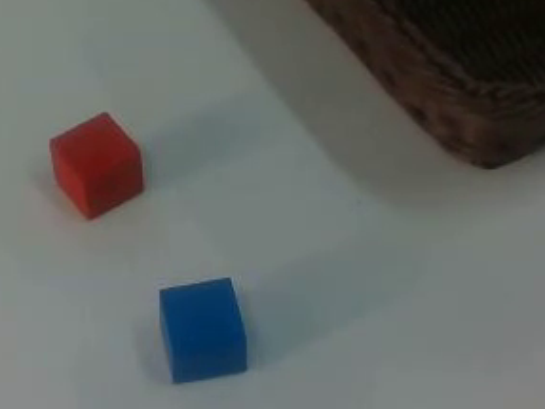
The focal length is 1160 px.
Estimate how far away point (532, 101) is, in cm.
45.2
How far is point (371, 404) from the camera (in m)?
0.442
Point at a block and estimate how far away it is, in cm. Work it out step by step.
Position in the image: (200, 312)
Edge pixels: (194, 283), (211, 377)
Size in the image = √((211 − 194)² + (377 − 283)²) = 96 px
True size ≈ 3.6 cm
Depth = focal length × true size / size in the image = 1160 × 3.6 / 96 = 43.5 cm
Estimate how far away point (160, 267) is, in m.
0.485
